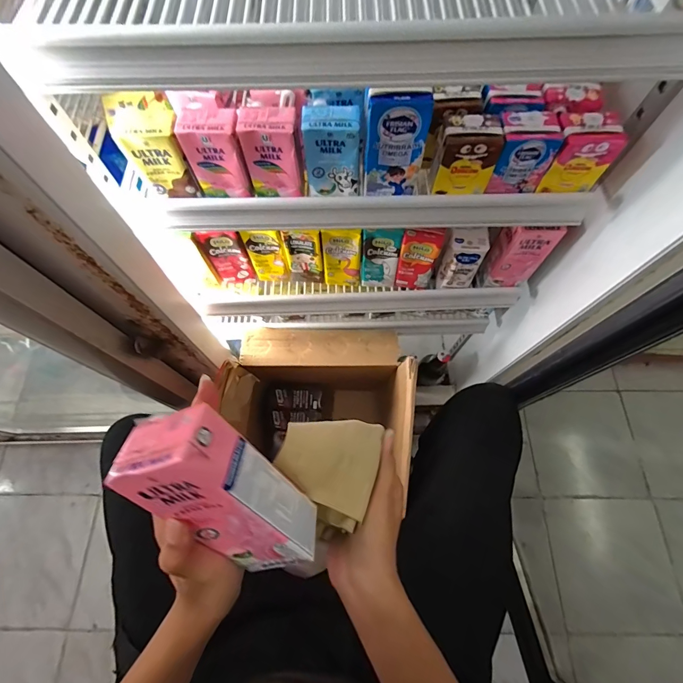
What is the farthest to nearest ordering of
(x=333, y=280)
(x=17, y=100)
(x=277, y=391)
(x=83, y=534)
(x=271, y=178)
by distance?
(x=83, y=534), (x=277, y=391), (x=333, y=280), (x=271, y=178), (x=17, y=100)

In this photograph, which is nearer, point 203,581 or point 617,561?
point 203,581

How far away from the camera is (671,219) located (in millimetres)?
320

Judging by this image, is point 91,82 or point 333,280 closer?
point 91,82

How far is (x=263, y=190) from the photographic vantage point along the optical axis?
37.0 centimetres

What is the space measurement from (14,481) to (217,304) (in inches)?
44.26

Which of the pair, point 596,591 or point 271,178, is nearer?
point 271,178

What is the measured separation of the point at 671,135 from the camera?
1.041 ft

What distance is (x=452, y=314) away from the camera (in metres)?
0.673

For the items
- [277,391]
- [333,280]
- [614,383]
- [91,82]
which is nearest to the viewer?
[91,82]

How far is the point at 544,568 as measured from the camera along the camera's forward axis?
37.02 inches

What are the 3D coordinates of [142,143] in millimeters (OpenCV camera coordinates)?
(-176, -175, 322)

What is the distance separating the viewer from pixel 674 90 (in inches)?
12.31

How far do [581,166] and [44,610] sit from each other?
1.455 meters

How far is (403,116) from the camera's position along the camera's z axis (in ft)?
0.981

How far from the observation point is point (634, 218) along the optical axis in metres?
0.358

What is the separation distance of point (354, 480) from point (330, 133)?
0.942 ft

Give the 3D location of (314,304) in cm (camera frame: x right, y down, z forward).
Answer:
(-4.2, -5.7, 56.6)

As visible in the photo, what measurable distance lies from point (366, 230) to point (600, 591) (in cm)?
129.9

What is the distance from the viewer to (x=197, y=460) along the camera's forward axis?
0.184m

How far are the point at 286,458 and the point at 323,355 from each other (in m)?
0.364

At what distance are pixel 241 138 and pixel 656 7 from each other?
30.3 cm

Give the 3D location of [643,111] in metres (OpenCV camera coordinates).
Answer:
(0.282, -0.214, 0.340)
